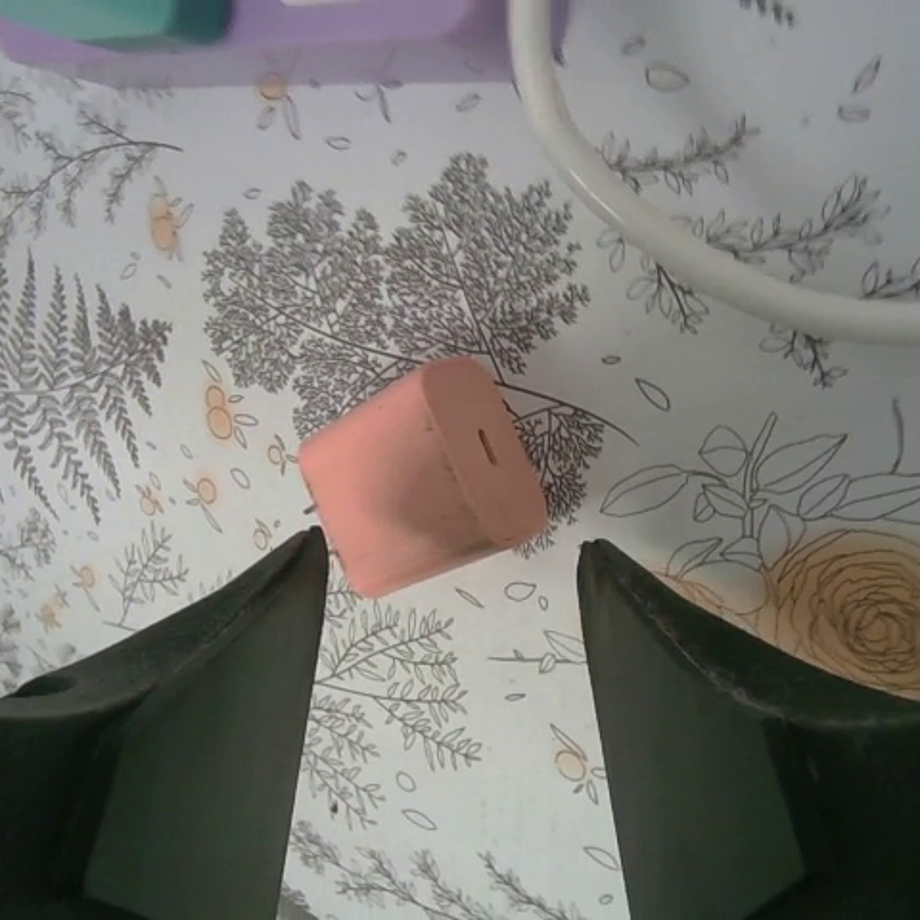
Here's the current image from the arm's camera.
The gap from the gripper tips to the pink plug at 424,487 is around 0.6 inches.
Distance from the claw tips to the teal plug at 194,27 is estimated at 4.6 inches.
